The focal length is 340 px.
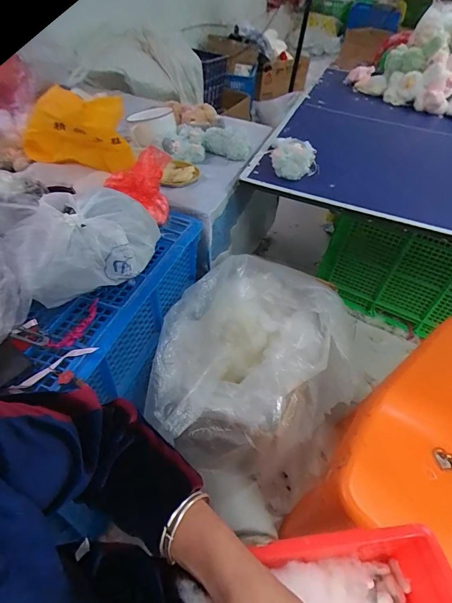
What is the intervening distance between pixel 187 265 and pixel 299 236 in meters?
1.054

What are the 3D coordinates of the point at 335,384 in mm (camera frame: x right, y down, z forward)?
(256, 194, 801)

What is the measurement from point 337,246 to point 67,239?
91.5 cm

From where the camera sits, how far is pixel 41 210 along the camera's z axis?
0.548 metres

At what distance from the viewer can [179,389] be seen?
0.663 meters

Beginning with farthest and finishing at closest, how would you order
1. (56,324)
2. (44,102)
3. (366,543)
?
(44,102)
(56,324)
(366,543)

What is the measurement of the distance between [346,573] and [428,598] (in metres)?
0.088

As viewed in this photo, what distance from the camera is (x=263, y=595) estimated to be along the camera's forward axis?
279mm

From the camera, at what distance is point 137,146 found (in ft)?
3.368

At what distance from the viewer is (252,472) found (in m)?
0.801

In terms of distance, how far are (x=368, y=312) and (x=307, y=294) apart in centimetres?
55.9

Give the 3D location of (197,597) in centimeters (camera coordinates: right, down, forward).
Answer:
(-2.5, 25.7, 29.8)

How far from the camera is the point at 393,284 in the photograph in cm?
120.2

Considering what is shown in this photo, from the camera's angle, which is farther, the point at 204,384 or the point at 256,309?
the point at 256,309

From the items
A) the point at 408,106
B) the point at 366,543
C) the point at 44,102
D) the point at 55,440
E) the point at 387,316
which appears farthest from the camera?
the point at 408,106

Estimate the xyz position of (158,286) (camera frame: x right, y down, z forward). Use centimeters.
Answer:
(-13.2, -2.9, 66.8)

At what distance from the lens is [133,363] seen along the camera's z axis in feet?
2.203

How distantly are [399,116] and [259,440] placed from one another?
4.908 feet

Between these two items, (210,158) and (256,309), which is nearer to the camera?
(256,309)

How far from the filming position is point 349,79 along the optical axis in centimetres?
157.8

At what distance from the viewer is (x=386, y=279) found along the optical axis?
120.0 centimetres

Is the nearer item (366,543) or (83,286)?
(366,543)

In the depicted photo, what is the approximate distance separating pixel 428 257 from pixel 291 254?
803 millimetres
